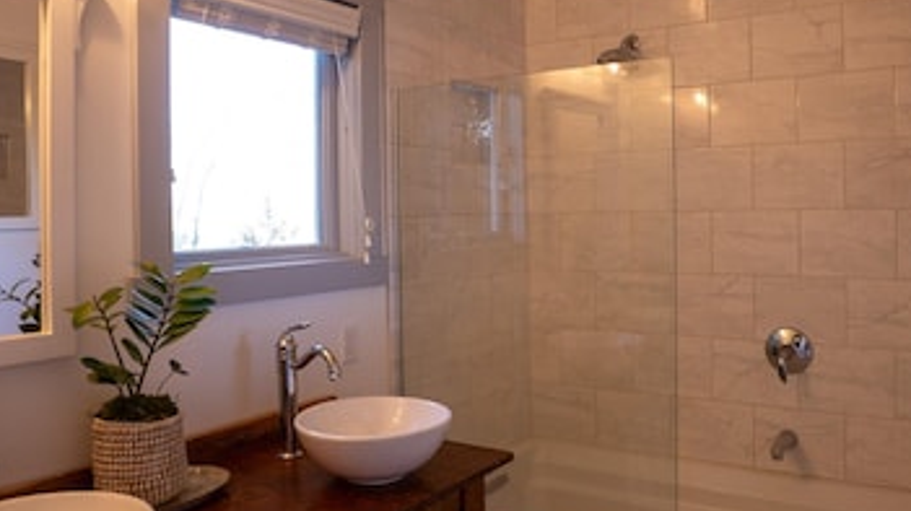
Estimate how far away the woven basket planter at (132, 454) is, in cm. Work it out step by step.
Endpoints: (91, 462), (188, 462)
True size: about 19.8 cm
Apparent size = 188 - 91 = 97 px
Focal length: about 750 px
Depth = focal length * true size / apparent size = 750 * 19.8 / 97 = 153.1 cm
